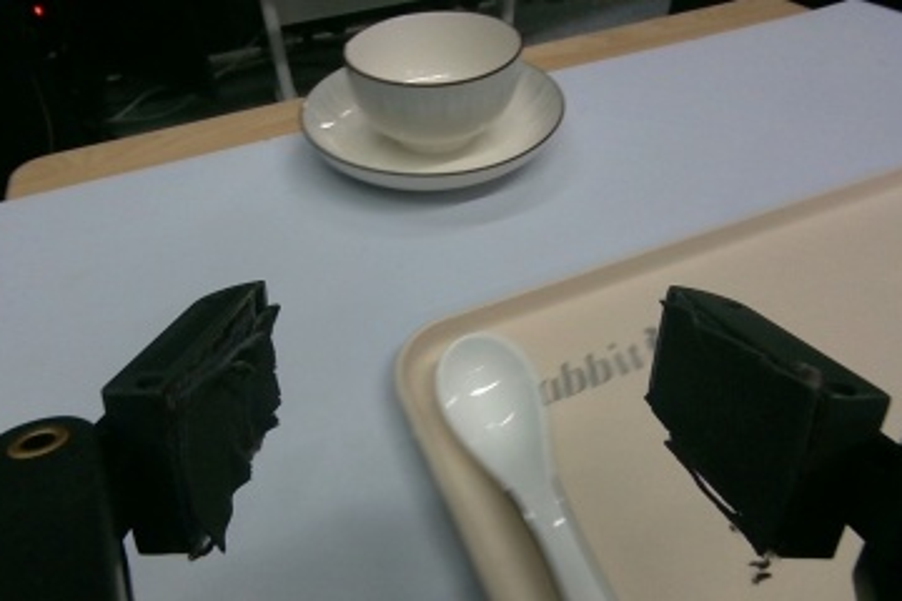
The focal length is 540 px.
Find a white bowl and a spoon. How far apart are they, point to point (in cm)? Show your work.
White bowl: pixel (434, 66), depth ≈ 39.0 cm
Spoon: pixel (489, 396), depth ≈ 23.9 cm
Gap across the image ≈ 21.2 cm
Depth gap = 39.0 - 23.9 = 15.1 cm
Total distance = √(gap across the image² + depth gap²) = √(21.2² + 15.1²) = 26.0 cm
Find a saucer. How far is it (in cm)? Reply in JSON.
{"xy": [407, 176], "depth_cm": 31.8}
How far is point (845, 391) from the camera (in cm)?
6.7
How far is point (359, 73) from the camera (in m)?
0.321
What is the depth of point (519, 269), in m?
0.302
